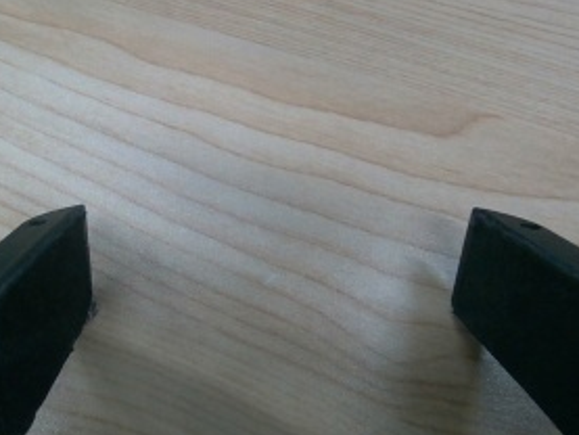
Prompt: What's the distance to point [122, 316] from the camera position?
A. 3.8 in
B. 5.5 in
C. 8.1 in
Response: A.

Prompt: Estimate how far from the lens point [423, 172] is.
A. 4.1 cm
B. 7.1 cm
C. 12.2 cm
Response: C.

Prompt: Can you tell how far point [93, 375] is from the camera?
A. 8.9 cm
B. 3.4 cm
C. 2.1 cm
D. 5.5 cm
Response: A.

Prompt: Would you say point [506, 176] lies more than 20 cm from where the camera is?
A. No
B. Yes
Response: A.

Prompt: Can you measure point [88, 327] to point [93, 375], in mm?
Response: 10 mm

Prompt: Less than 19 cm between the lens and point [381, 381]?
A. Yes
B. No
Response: A.

